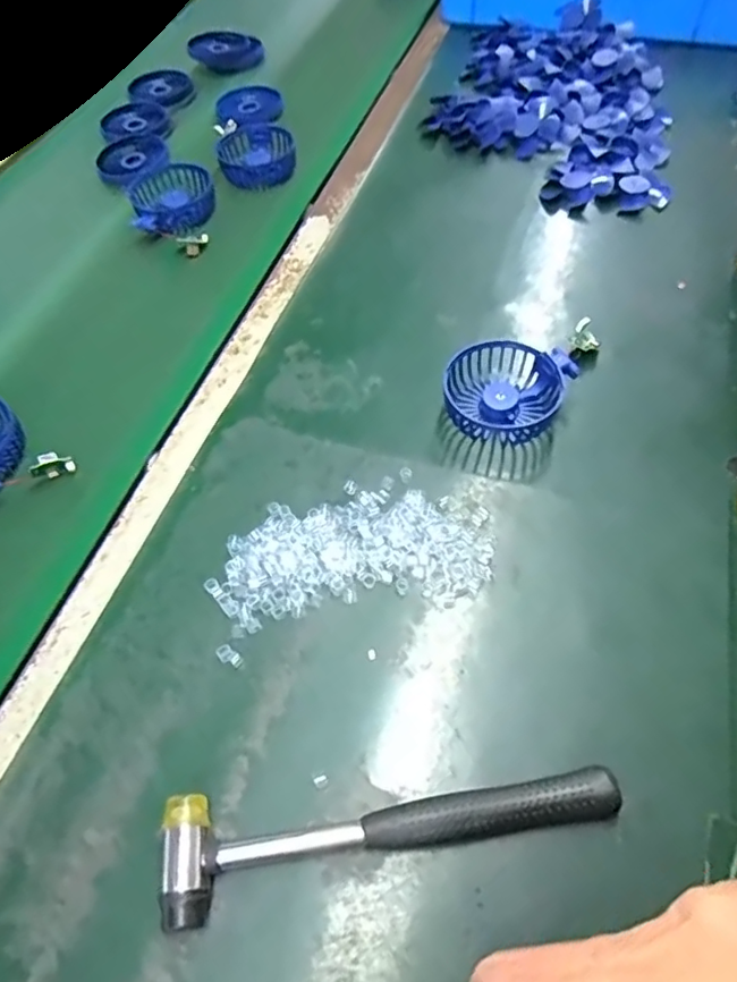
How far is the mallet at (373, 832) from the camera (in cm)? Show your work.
Opposite edges: (160, 870), (622, 794)
Real size ≈ 24.9 cm
Size in the image = √((622 − 160)² + (870 − 794)²) = 468 px
Focal length ≈ 640 px
Depth = focal length × real size / size in the image = 640 × 24.9 / 468 = 34.1 cm
